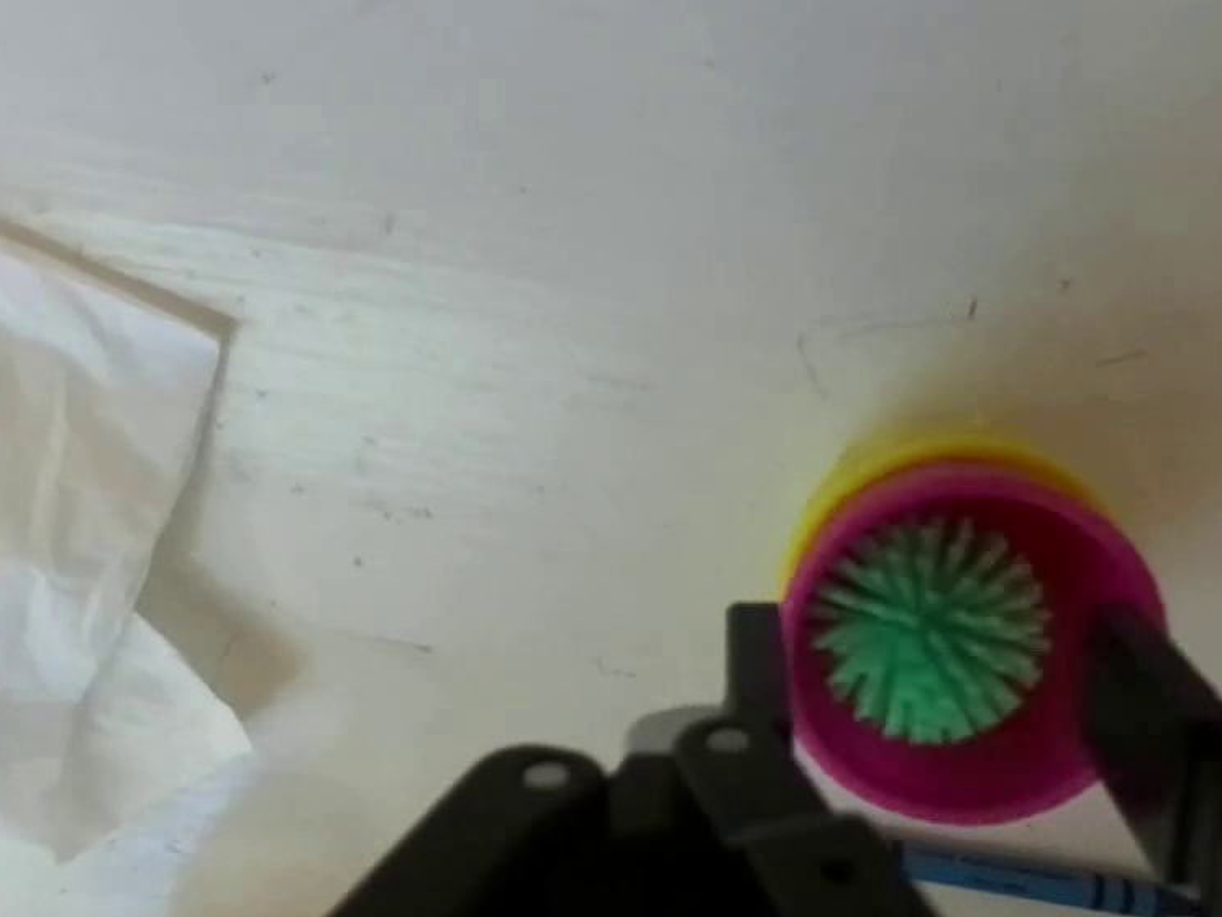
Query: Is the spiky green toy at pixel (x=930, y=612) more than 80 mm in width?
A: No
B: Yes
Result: A: No
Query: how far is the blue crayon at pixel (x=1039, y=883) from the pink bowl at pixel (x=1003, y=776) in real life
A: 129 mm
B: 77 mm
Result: B: 77 mm
